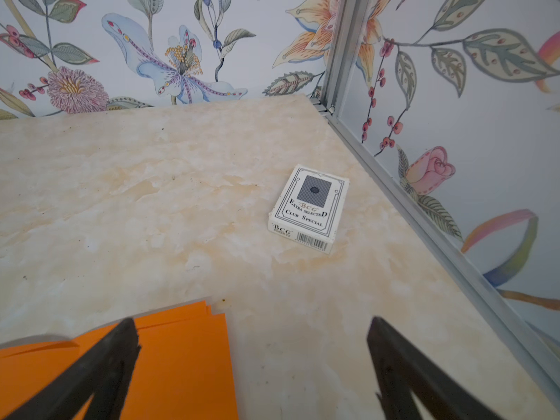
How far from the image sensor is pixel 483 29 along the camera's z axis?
265 mm

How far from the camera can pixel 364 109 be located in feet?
1.480

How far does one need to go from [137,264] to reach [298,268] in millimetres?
150

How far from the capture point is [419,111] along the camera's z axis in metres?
0.348

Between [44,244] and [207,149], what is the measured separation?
8.44 inches

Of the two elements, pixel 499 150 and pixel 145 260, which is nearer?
pixel 145 260

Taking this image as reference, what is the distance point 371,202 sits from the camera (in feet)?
0.964

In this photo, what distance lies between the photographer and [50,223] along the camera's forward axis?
223 millimetres

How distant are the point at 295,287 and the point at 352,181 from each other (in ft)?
0.538

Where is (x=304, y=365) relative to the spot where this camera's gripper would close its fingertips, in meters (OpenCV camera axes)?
(0.028, 0.056, 0.079)

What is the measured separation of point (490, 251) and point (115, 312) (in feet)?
1.258

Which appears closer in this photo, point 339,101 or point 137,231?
point 137,231

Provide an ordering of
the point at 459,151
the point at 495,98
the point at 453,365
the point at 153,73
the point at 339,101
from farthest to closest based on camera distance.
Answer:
the point at 339,101, the point at 153,73, the point at 459,151, the point at 495,98, the point at 453,365

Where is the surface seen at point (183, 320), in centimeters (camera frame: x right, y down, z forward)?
(-7.4, 7.9, 17.4)

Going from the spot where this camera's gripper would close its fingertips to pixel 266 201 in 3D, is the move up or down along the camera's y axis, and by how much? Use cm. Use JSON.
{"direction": "up", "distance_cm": 5.7}

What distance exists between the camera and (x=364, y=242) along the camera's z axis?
0.254 metres

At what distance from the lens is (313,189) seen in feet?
0.894

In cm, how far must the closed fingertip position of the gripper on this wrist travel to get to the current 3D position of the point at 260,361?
9.4

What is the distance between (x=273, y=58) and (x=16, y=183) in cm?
42.9

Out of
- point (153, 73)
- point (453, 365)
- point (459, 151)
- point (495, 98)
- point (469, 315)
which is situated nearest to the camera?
point (453, 365)

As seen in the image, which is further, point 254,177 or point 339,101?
point 339,101

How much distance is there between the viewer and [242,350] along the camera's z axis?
6.90 inches

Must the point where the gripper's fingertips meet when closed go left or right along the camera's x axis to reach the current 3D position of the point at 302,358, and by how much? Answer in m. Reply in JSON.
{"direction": "right", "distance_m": 0.026}

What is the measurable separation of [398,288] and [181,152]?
30.4 cm

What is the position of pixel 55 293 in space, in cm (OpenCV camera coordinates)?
(-19.0, 6.6, 17.9)

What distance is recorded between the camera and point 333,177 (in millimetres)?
290

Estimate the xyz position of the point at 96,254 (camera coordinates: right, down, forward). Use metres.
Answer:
(-0.176, 0.040, 0.207)
